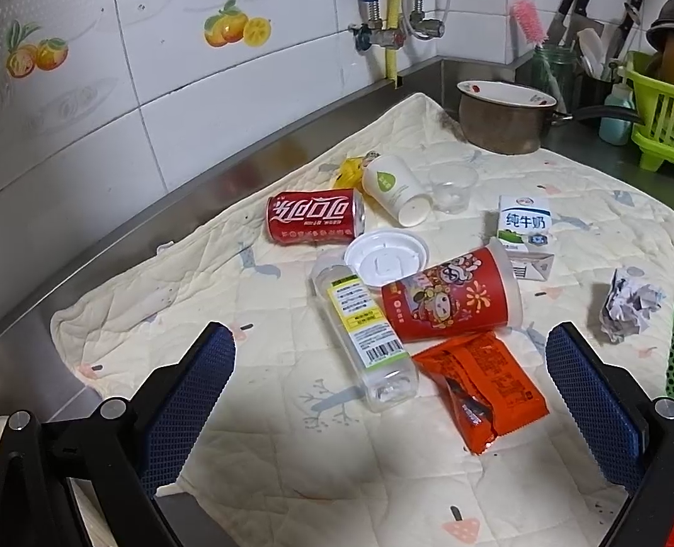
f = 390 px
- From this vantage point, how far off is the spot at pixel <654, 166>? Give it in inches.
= 19.9
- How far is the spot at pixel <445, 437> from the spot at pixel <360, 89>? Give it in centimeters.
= 53.8
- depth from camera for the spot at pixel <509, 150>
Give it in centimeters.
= 58.7
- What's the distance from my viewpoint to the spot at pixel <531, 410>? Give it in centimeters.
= 27.4
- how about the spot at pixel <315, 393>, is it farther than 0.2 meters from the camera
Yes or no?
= Yes.
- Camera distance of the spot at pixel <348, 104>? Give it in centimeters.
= 55.3
